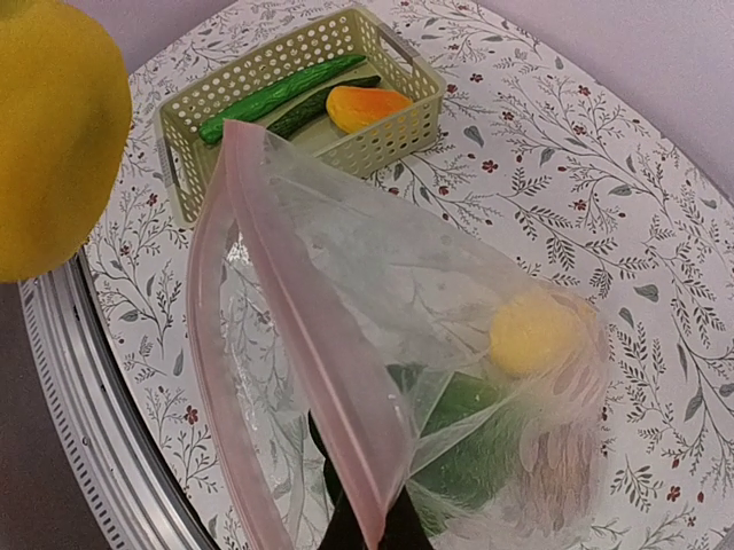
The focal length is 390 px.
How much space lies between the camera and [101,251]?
45.1 centimetres

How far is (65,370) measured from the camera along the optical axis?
399 mm

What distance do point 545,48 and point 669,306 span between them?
1.252ft

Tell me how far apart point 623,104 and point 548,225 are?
23.1 cm

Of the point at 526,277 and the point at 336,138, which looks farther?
the point at 336,138

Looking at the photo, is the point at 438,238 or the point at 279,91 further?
the point at 279,91

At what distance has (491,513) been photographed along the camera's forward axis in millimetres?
278

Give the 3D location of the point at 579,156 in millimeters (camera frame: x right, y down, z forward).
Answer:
(242, -133, 390)

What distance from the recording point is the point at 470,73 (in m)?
0.451

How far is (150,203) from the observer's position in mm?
462

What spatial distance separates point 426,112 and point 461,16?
0.281 m

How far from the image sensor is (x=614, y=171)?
377 mm

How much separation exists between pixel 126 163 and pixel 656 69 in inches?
29.21

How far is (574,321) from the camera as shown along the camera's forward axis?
31.6 cm

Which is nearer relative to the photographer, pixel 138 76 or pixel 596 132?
pixel 596 132

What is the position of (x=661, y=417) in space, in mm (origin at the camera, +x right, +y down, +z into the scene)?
(283, 140, 287)

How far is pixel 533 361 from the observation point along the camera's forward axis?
29.0 cm
